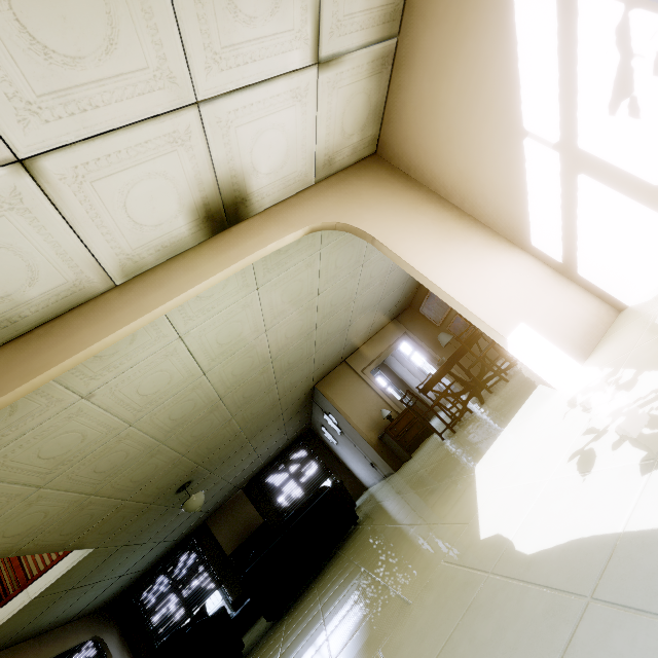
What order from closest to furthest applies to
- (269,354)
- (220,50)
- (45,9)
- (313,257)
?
(45,9), (220,50), (313,257), (269,354)

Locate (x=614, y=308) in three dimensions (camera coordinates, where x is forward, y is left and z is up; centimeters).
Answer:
(270, -234, 16)

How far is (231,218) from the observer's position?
284cm

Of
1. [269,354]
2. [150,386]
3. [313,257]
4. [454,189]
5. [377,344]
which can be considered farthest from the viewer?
[377,344]

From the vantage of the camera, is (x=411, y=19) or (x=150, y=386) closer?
(x=411, y=19)

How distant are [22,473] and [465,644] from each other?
4.04 m

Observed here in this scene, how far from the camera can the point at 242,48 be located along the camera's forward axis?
2004 mm

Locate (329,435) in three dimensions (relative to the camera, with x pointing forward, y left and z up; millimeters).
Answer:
(10383, -16, -3358)

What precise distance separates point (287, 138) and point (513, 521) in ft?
9.63

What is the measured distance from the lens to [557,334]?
2533 millimetres

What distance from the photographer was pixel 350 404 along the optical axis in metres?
8.24

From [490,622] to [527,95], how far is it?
303 centimetres

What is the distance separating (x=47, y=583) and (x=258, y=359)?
200 inches

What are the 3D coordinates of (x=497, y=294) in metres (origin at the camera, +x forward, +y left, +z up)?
(2.70, -1.38, 0.28)

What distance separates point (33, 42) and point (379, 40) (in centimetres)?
237

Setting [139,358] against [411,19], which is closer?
[411,19]

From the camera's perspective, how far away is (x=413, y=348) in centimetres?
927

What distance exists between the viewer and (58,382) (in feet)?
9.16

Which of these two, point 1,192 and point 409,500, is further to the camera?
point 409,500

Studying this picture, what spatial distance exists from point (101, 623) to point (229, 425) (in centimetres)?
718

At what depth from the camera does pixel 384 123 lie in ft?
10.9

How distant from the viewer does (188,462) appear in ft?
19.7

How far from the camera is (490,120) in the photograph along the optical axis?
102 inches
